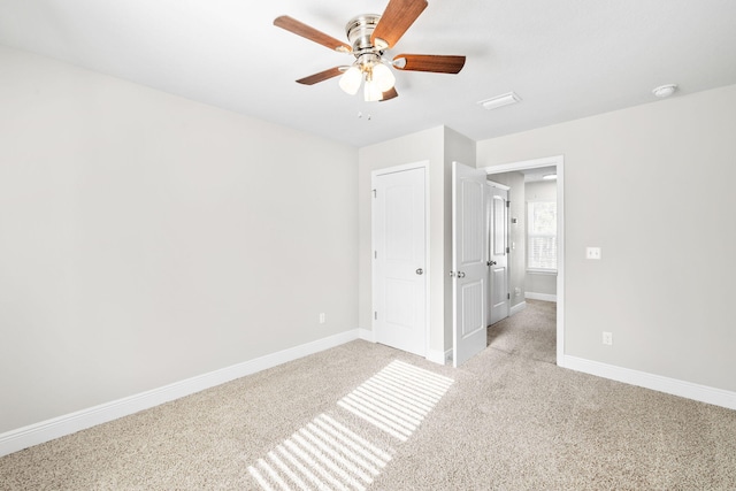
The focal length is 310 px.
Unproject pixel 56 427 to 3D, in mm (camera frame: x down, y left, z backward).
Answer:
(1197, 2050, -2074)

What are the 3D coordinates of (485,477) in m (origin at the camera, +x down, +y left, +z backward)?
(1.27, -0.65, -1.72)

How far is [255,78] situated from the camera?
2295 mm

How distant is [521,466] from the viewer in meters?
1.81

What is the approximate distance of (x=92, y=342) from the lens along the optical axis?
221 cm

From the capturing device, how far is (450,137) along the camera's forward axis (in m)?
3.33

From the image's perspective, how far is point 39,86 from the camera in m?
2.02

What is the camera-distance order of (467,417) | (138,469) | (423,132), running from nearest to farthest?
(138,469) → (467,417) → (423,132)

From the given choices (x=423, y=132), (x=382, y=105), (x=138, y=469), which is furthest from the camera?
(x=423, y=132)

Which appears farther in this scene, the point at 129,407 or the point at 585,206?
the point at 585,206

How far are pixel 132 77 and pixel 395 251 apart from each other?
2810 mm

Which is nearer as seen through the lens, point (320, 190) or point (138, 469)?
point (138, 469)

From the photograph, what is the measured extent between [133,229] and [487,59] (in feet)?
9.14

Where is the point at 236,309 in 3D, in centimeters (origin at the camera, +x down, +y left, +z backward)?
(60, 124, -296)

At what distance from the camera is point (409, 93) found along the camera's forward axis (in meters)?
2.51

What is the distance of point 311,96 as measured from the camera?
101 inches

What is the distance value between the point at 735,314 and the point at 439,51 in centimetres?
298

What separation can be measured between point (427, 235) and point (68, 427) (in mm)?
3240

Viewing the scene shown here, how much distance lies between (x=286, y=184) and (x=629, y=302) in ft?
11.4

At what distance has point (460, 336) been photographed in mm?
3219

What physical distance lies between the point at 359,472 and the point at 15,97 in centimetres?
307

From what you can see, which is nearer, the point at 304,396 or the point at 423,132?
the point at 304,396

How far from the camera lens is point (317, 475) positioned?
5.78 ft
